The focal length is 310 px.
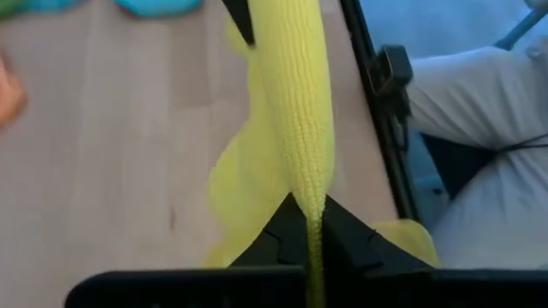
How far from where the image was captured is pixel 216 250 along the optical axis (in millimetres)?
292

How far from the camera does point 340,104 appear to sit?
376 millimetres

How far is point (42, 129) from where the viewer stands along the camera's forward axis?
0.322 m

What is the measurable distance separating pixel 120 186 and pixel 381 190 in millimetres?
275

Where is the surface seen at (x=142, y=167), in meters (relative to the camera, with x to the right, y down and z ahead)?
(-0.136, 0.014, 0.318)

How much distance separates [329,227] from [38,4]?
0.470 meters

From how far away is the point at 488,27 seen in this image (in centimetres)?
167.9

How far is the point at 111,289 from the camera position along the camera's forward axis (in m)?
0.035

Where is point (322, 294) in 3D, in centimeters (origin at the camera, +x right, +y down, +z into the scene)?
(1.3, 3.8, 8.1)

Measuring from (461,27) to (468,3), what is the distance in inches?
8.89

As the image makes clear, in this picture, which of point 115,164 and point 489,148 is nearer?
point 115,164

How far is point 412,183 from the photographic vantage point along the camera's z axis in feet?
1.123

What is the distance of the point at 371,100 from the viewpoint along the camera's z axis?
1.233 ft

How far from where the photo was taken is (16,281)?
265mm

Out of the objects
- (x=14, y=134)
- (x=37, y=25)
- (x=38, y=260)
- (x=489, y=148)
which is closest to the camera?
(x=38, y=260)

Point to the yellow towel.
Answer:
(310, 198)

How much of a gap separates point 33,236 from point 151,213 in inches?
4.12
